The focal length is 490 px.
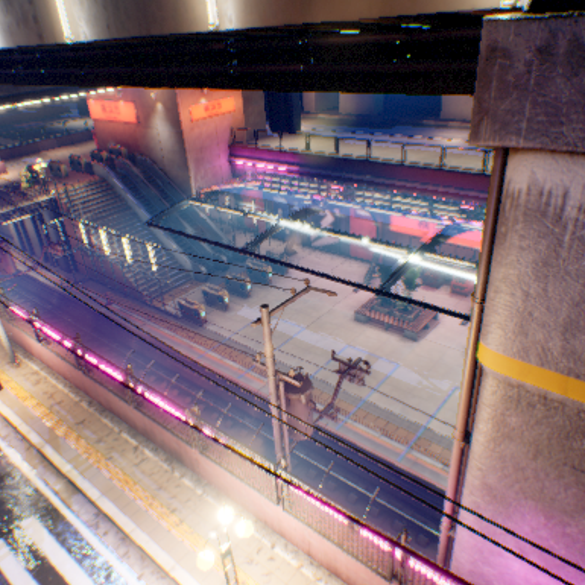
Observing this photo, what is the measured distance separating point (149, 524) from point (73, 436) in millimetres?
3977

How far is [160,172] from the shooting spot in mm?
38626

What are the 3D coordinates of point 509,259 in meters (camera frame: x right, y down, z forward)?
(2.78, -0.42, 6.33)

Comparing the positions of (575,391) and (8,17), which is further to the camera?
(8,17)

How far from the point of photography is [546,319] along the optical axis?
6313mm

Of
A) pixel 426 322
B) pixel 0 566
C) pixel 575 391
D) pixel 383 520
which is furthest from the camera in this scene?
pixel 426 322

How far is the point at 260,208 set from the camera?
1564 inches

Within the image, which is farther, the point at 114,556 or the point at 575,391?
the point at 114,556

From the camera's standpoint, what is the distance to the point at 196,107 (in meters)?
35.9

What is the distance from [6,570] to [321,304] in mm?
22497

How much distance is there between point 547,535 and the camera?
25.5 ft

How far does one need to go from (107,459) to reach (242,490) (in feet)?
13.5

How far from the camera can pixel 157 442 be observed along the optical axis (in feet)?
41.0

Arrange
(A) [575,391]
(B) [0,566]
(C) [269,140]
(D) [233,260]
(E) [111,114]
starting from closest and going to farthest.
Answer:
(A) [575,391] < (B) [0,566] < (D) [233,260] < (E) [111,114] < (C) [269,140]

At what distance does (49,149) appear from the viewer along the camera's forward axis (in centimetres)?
4746

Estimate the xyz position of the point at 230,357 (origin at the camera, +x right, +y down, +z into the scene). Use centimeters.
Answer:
(-340, 357, 2608)

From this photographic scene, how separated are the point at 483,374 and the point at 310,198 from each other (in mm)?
20510

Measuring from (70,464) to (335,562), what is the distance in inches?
284

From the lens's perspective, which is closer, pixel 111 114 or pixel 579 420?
pixel 579 420

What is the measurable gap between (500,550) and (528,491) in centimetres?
169

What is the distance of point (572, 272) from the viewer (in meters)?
5.88

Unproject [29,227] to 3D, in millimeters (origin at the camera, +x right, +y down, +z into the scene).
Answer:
(-21000, -5147, 38318)

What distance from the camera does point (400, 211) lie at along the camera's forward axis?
23.9 metres
